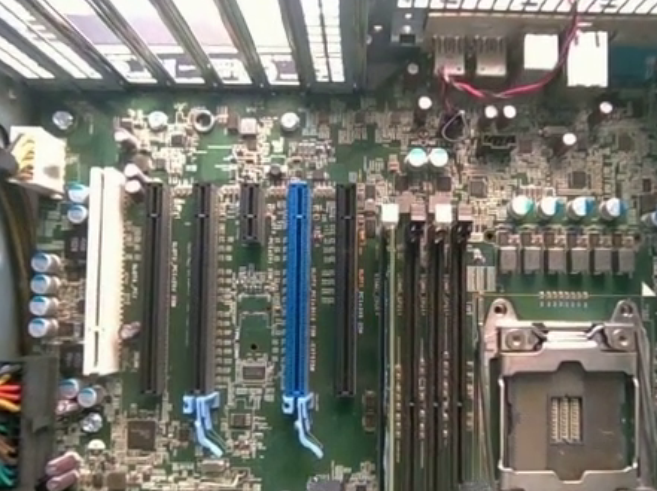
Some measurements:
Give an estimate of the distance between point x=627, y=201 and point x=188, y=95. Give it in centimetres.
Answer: 20.2 cm
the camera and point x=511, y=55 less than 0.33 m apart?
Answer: Yes
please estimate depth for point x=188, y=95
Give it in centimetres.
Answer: 27.0 cm
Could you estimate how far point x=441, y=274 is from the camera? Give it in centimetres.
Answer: 25.2 cm
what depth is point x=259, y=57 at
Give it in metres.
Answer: 0.234 m
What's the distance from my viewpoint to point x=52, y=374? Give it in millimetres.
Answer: 252 mm
